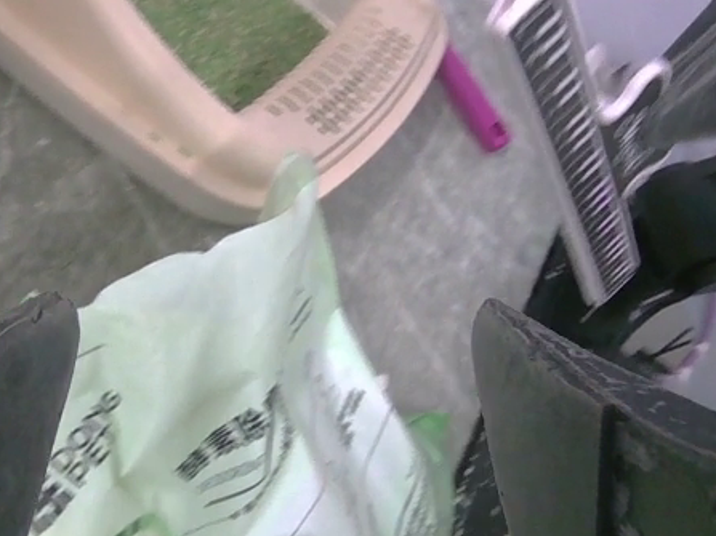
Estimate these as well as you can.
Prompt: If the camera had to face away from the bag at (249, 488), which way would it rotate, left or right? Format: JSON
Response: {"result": "right"}

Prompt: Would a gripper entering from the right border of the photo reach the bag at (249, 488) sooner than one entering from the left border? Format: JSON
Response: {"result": "no"}

